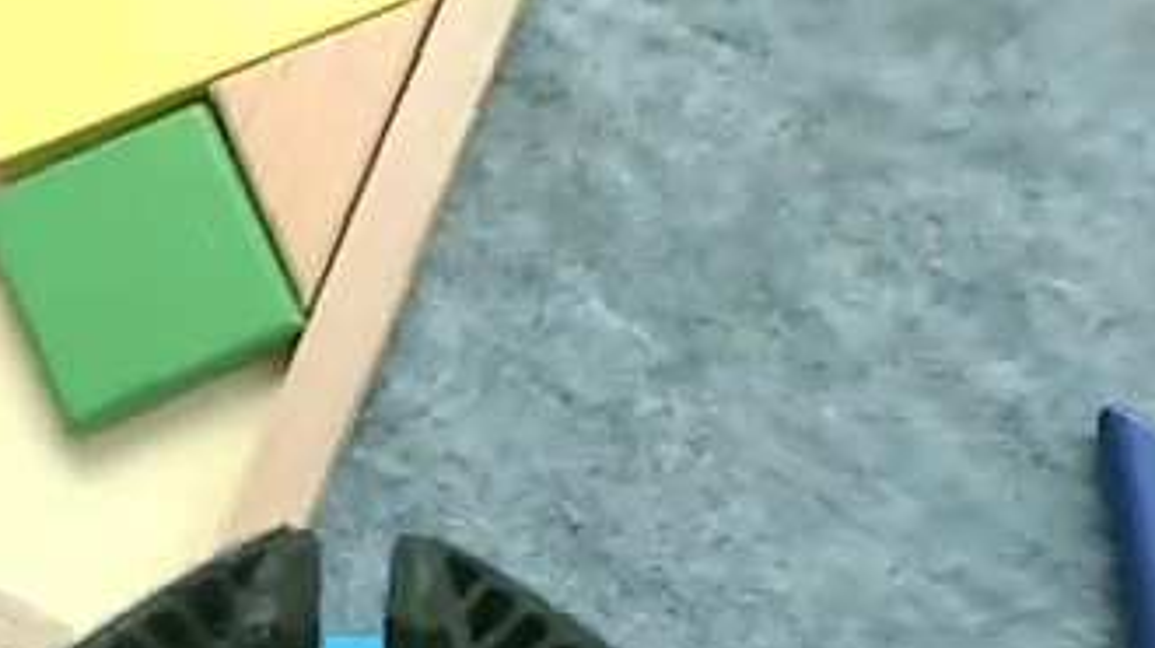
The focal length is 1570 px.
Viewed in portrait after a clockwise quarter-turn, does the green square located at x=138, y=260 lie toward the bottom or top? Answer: Top.
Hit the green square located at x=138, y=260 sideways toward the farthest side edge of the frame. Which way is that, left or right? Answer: Right.
